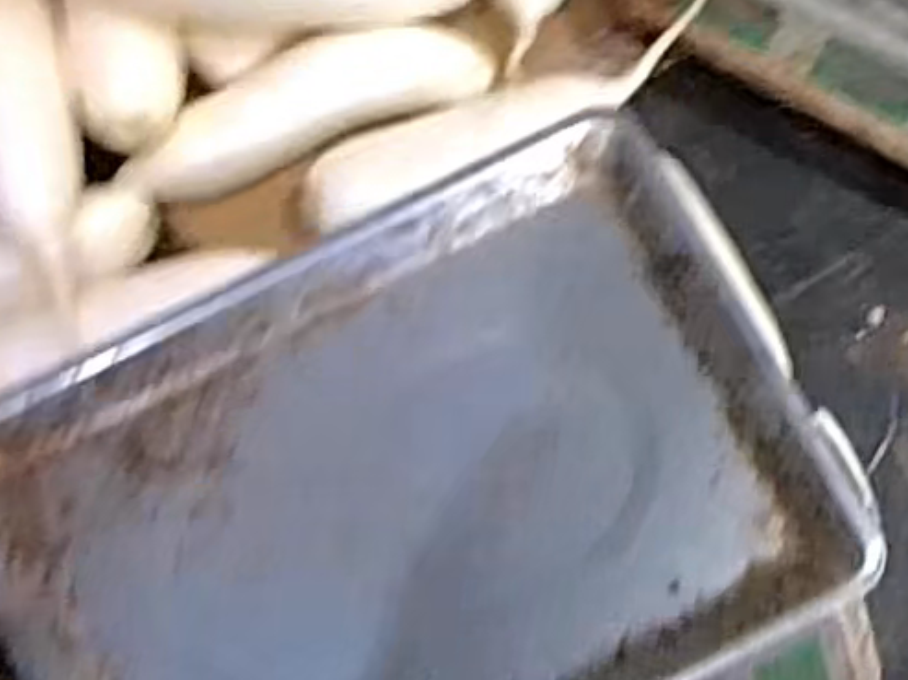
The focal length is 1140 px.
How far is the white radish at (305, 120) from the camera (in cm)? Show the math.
Opposite edges: (122, 174), (471, 37)
Physical size ≈ 21.0 cm
Size in pixels = √((471 - 122)² + (174 - 37)²) = 375 px
Distance = focal length × physical size / size in pixels = 1140 × 21.0 / 375 = 63.8 cm
